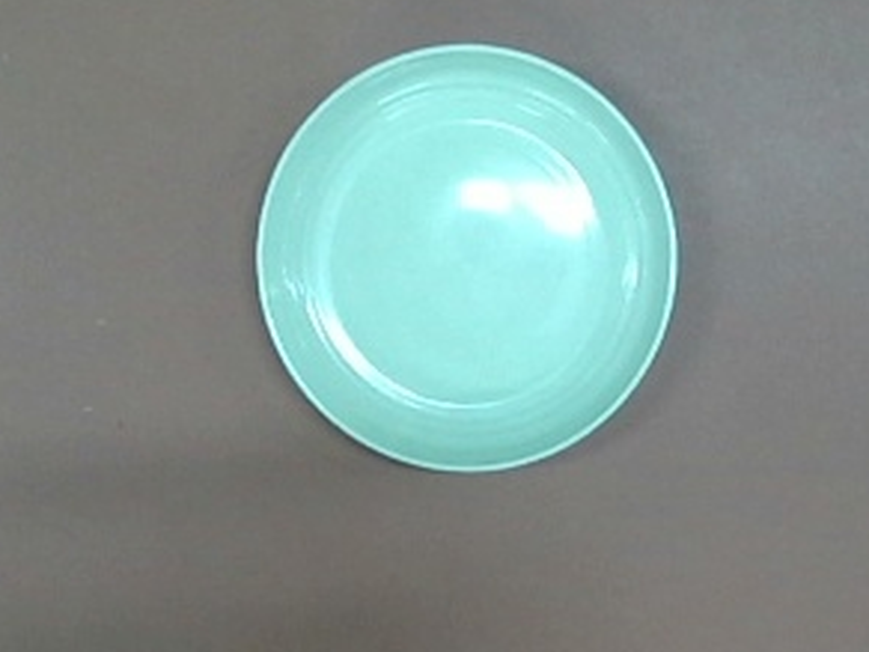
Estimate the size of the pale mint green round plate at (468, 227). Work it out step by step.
Physical size ~ 19.6 cm
Edges: (467, 46), (467, 468)
Apparent size = 468 - 46 = 422 px
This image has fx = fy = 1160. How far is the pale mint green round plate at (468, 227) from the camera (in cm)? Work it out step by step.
Depth = focal length * physical size / apparent size = 1160 * 19.6 / 422 = 53.9 cm
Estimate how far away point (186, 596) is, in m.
0.595
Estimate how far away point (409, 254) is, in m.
0.560
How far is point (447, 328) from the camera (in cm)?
56.6
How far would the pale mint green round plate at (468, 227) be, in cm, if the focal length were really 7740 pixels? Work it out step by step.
Depth = focal length * physical size / apparent size = 7740 * 19.6 / 422 = 359.5 cm
